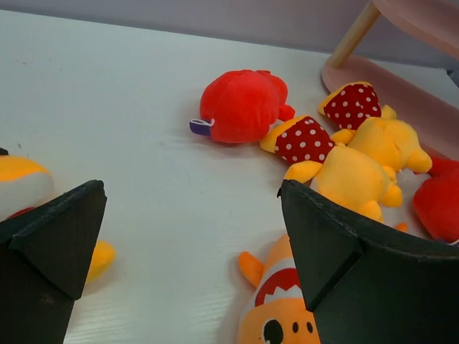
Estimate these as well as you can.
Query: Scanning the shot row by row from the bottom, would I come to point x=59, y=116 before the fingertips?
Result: no
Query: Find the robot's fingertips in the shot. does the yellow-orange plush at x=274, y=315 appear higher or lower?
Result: lower
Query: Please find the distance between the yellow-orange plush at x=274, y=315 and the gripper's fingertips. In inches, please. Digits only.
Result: 8.0
